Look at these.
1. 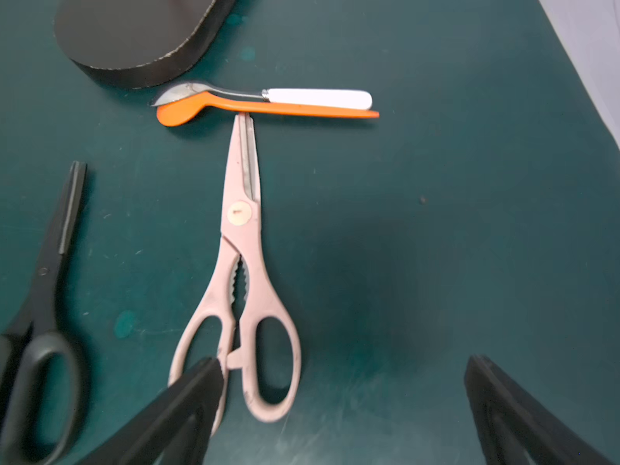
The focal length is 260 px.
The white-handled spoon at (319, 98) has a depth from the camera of 220 mm.
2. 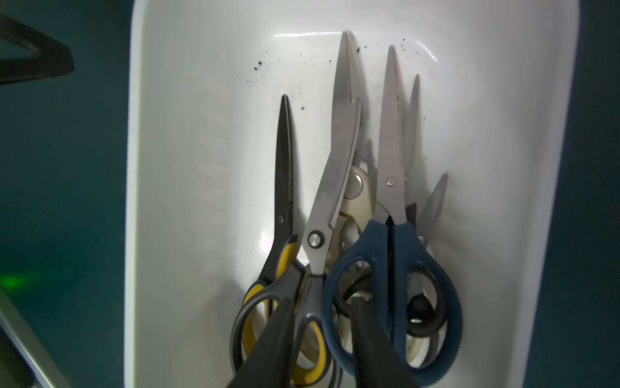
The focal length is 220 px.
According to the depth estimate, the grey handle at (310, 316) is 119 mm from the camera.
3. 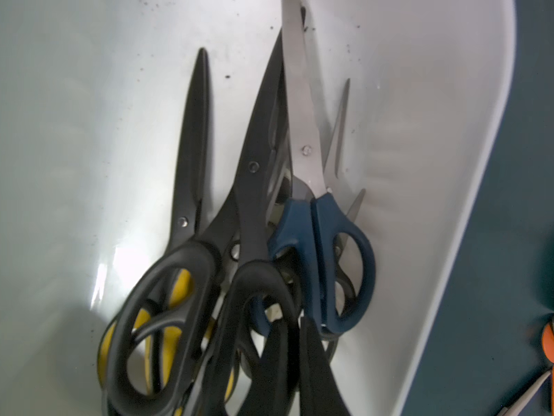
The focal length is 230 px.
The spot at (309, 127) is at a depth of 109 mm.
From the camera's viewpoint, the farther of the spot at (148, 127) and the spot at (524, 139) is the spot at (524, 139).
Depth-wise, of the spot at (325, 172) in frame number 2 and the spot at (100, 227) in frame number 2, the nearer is the spot at (325, 172) in frame number 2.
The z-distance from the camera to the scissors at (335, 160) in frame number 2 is 132 mm.
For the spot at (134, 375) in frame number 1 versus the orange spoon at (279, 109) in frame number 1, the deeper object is the orange spoon at (279, 109) in frame number 1.
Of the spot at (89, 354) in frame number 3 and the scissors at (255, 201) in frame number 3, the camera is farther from the spot at (89, 354) in frame number 3.
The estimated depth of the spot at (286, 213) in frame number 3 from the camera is 109 mm.
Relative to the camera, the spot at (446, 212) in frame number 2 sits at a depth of 137 mm.
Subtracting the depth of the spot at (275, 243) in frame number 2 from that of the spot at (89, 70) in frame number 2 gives 32 mm.
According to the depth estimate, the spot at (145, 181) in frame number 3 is 118 mm from the camera.
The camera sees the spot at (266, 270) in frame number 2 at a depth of 147 mm.
